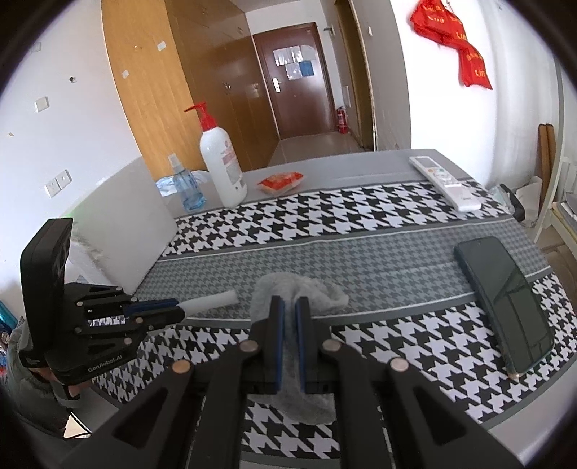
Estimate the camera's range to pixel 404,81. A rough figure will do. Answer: 86 cm
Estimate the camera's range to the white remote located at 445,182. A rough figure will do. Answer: 27 cm
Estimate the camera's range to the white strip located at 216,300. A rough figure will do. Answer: 21 cm
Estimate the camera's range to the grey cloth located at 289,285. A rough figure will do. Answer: 14 cm
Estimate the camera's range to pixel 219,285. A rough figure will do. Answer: 25 cm
